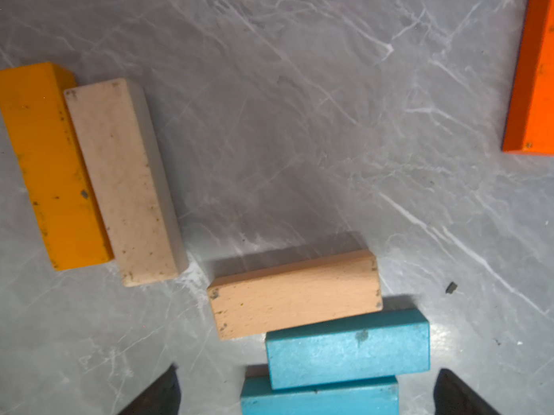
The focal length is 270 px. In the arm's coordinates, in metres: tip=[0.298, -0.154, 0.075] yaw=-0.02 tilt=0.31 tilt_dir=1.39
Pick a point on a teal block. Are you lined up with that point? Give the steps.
Teal block: at (377, 344)
Where the gripper would land: (305, 318)
Error right in the image ≈ 0.039 m
Error up in the image ≈ -0.015 m
Image right, in the arm's axes = (cos(yaw), sin(yaw)) = (cos(-0.02), sin(-0.02)) = (1.000, -0.020)
Image up, in the arm's axes = (-sin(yaw), cos(yaw)) = (0.020, 1.000)
Move = error right × image right + error up × image up = 0.039 × (1.000, -0.020) + (-0.015) × (0.020, 1.000) = (0.039, -0.016) m
Target = tip + move = (0.298, -0.154) + (0.039, -0.016) = (0.337, -0.170) m
Length of the move = √(0.039² + (-0.016)²) = 0.042 m
Lined up (within 0.02 m)? 0.042 ≥ 0.02, so no
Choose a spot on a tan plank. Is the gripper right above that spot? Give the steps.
Tan plank: at (321, 289)
Where the gripper would land: (305, 318)
Error right in the image ≈ 0.009 m
Error up in the image ≈ 0.015 m
Image right, in the arm's axes = (cos(yaw), sin(yaw)) = (cos(-0.02), sin(-0.02)) = (1.000, -0.020)
Image up, in the arm's axes = (-sin(yaw), cos(yaw)) = (0.020, 1.000)
Move = error right × image right + error up × image up = 0.009 × (1.000, -0.020) + 0.015 × (0.020, 1.000) = (0.009, 0.015) m
Target = tip + move = (0.298, -0.154) + (0.009, 0.015) = (0.307, -0.139) m
Length of the move = √(0.009² + 0.015²) = 0.017 m
Lined up (within 0.02 m)? 0.017 < 0.02, so yes
